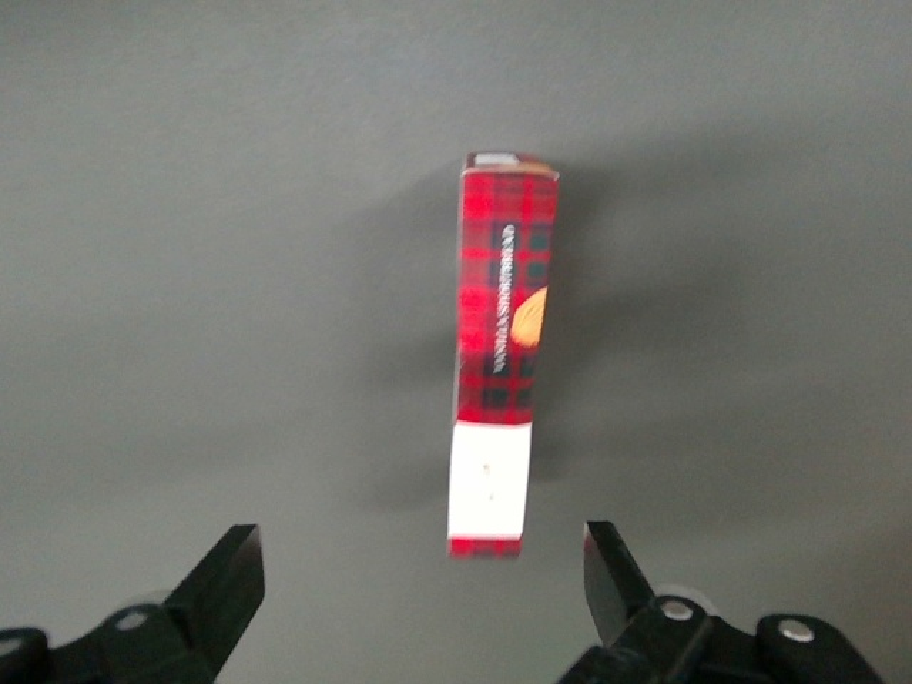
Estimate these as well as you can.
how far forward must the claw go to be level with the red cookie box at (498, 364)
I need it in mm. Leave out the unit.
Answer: 108
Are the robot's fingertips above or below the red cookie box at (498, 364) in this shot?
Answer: below
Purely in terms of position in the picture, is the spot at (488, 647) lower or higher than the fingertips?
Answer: lower
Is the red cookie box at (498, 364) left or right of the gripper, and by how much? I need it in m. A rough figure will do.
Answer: 0.03 to the right
